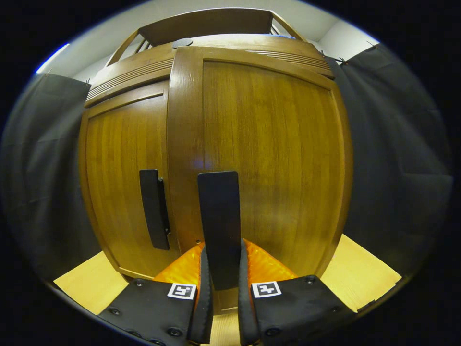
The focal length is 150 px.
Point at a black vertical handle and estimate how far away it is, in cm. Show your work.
Position in the image: (219, 226)
Edges: (203, 232), (240, 229)
Apparent span = sqrt((240 - 203)**2 + (232 - 229)**2) = 37 px
Physical span ~ 3.1 cm
Distance from the camera = focal length * physical span / apparent span = 150 * 3.1 / 37 = 12.6 cm
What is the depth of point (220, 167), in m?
0.171
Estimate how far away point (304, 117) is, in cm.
18.4
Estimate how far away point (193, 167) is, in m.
0.153
